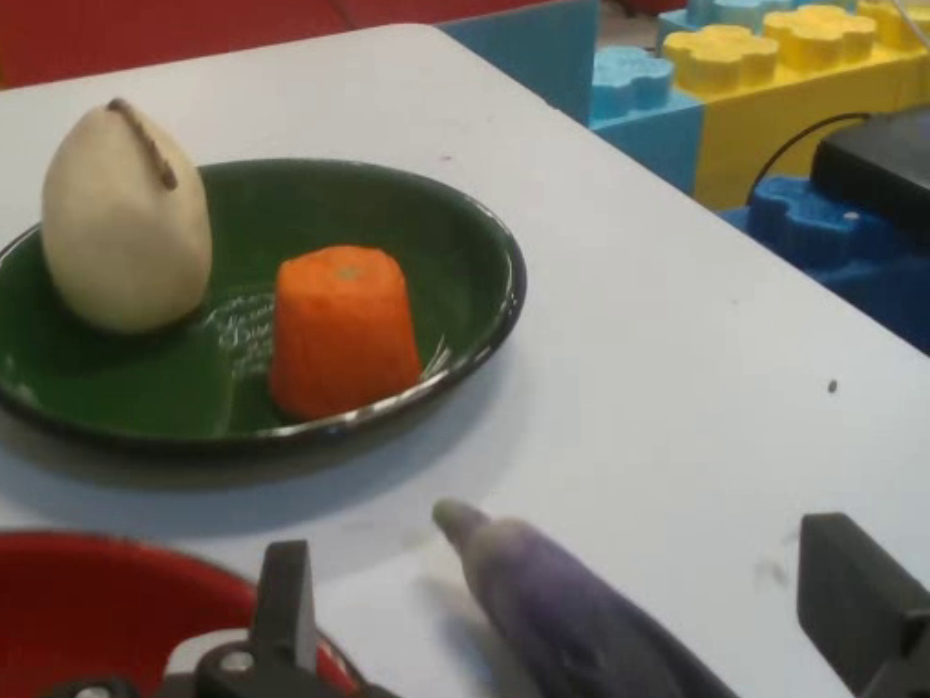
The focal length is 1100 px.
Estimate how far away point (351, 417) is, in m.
0.363
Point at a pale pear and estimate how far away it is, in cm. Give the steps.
Location: (123, 200)
Edge pixels: (126, 103), (126, 331)
Apparent span = 331 - 103 = 228 px
Physical span ≈ 9.0 cm
Depth = focal length × physical span / apparent span = 1100 × 9.0 / 228 = 43.4 cm
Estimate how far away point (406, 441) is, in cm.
40.3
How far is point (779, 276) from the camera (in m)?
0.484
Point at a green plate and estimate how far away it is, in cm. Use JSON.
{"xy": [172, 391], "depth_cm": 43.5}
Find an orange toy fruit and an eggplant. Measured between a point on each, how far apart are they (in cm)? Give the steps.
Orange toy fruit: at (342, 329), depth ≈ 38.7 cm
Eggplant: at (611, 671), depth ≈ 27.6 cm
Difference across the image ≈ 11.2 cm
Depth difference = 38.7 - 27.6 = 11.1 cm
Straight-line distance = √(difference across the image² + depth difference²) = √(11.2² + 11.1²) = 15.8 cm
